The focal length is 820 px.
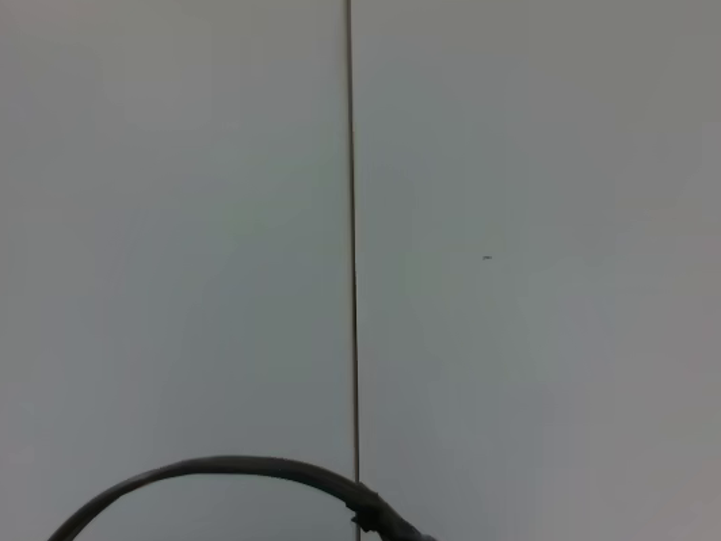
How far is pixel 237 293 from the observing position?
1.580ft

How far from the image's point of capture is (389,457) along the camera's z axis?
46.9 centimetres

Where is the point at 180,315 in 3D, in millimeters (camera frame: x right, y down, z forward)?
(-106, 27, 487)

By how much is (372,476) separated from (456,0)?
27.4 cm

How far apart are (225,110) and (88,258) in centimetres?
12.2

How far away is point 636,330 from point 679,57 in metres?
0.150

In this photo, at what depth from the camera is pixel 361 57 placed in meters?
0.469

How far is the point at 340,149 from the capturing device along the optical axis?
471 mm

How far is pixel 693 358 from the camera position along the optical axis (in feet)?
1.465

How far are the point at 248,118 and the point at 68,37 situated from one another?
12.1 centimetres

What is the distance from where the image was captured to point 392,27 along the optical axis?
467 millimetres

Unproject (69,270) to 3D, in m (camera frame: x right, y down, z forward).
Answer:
(-0.175, 0.000, 0.498)

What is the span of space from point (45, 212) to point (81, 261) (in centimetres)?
3.7

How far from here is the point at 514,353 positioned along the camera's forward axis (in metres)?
0.459

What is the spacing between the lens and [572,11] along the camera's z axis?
1.491 feet

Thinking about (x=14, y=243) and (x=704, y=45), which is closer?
(x=704, y=45)

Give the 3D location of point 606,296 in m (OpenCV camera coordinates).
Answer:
(0.135, 0.014, 0.452)

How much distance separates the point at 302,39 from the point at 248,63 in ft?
0.112

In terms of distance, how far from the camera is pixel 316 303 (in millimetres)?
474
